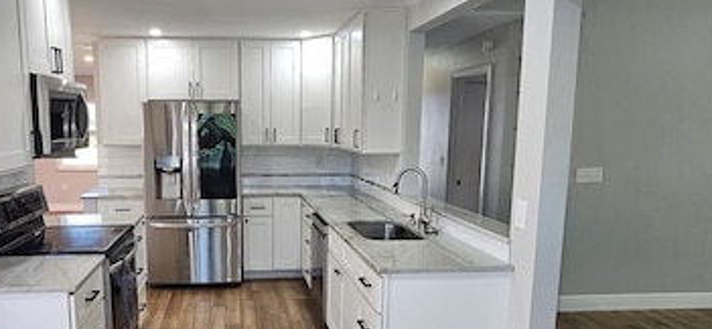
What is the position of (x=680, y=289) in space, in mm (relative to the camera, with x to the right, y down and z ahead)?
(2632, 1053, 4988)

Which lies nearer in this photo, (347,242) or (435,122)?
(347,242)

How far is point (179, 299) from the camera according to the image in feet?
15.2

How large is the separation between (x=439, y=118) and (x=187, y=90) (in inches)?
120

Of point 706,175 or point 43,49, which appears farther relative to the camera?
point 706,175

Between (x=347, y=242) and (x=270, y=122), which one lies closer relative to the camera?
(x=347, y=242)

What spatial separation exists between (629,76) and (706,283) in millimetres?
1863

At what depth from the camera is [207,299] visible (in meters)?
4.69

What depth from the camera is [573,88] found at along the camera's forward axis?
8.20 feet

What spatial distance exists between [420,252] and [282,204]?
2.57 metres

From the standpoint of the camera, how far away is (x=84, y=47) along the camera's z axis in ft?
19.3

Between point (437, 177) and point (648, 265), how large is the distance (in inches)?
99.4

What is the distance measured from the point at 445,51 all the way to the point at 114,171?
13.1ft

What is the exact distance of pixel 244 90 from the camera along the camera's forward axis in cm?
541

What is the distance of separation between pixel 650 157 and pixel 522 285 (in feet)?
8.98

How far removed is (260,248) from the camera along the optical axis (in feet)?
17.3

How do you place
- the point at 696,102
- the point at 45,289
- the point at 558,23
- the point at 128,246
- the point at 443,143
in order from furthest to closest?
the point at 443,143
the point at 696,102
the point at 128,246
the point at 558,23
the point at 45,289

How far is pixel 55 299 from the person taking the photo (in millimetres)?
2065

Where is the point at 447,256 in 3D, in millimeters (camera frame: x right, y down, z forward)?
(443, 471, 2874)

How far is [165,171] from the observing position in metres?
4.78

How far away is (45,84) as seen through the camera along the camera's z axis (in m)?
2.61

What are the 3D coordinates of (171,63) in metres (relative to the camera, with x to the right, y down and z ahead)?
(-1.77, -0.96, 5.19)

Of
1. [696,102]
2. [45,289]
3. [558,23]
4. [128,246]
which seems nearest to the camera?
[45,289]
